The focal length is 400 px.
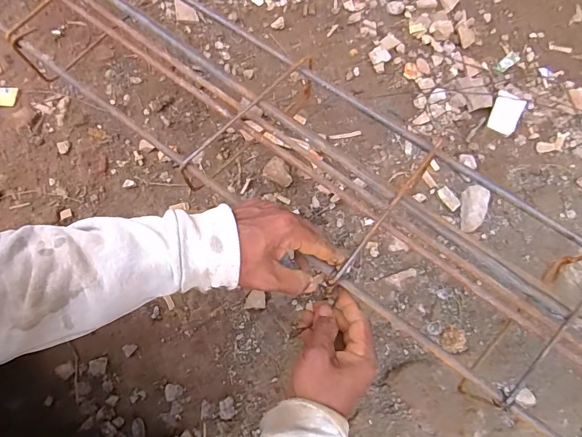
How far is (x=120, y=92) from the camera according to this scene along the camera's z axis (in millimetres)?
640

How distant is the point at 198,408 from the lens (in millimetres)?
522

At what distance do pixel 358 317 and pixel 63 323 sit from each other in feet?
0.88

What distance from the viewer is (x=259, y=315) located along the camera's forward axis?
0.57 m

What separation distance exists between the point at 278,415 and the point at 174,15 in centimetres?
66.0

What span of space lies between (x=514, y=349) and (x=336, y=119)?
416mm

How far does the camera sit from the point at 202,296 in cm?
56.7

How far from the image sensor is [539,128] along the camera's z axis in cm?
66.8

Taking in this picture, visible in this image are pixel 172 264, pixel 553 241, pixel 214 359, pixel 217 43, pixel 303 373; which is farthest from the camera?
pixel 217 43

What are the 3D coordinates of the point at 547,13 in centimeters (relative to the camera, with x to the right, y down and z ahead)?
(44.4, -35.8, 72.8)

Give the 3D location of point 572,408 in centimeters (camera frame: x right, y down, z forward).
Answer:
(36.3, 24.6, 54.3)

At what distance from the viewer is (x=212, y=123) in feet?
2.10

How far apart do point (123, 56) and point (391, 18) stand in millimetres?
468

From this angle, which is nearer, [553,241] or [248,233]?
[248,233]

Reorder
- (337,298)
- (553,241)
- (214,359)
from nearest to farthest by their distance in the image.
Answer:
(337,298) → (214,359) → (553,241)

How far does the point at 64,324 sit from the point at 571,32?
877 millimetres

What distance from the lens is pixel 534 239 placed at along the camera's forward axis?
0.61 metres

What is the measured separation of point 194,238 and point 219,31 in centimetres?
48.9

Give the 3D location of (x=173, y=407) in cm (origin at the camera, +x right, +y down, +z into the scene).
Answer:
(-15.8, 25.3, 52.1)

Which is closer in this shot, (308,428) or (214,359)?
(308,428)

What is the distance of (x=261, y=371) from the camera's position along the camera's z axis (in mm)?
547

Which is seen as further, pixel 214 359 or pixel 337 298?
pixel 214 359

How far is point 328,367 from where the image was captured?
368 millimetres
